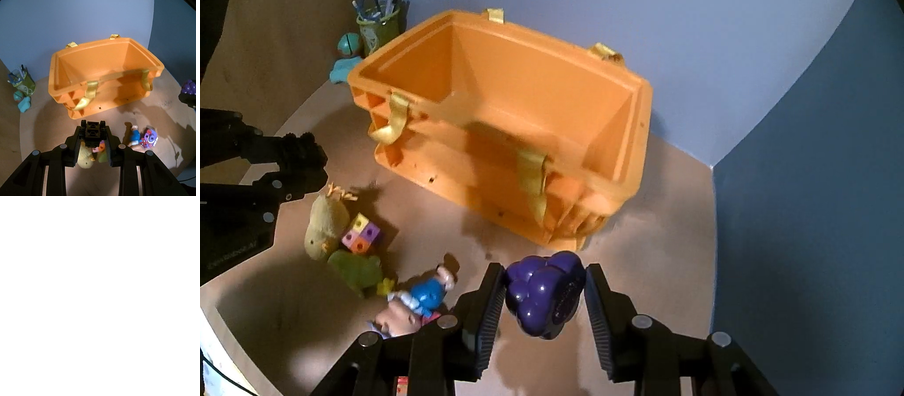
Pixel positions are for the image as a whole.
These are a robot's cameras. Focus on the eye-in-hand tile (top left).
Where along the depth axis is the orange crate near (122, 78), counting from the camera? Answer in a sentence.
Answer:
It's about 19.2 cm away.
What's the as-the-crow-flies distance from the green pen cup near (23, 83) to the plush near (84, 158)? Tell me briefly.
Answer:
Somewhere around 40.0 cm.
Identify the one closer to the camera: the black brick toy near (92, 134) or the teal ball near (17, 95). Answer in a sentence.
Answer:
The black brick toy is nearer the lens.
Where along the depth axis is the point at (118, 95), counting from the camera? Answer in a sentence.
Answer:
It's about 27.1 cm away.
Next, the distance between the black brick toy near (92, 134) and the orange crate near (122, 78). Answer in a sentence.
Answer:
They're about 13.8 cm apart.
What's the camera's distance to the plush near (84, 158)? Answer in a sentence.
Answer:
Its depth is about 19.8 cm.
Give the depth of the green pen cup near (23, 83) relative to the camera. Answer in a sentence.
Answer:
That's 31.7 cm.
